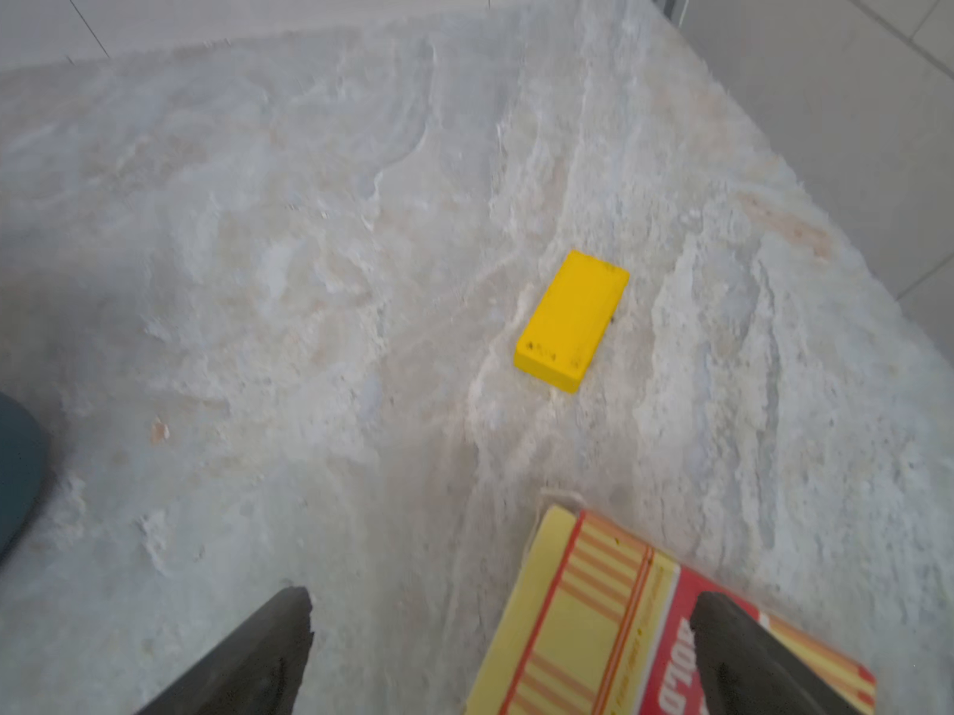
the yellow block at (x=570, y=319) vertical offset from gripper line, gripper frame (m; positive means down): -0.03
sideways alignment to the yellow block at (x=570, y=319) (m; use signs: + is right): +0.03
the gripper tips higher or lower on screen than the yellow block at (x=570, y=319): lower
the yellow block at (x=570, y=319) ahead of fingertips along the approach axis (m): 0.11
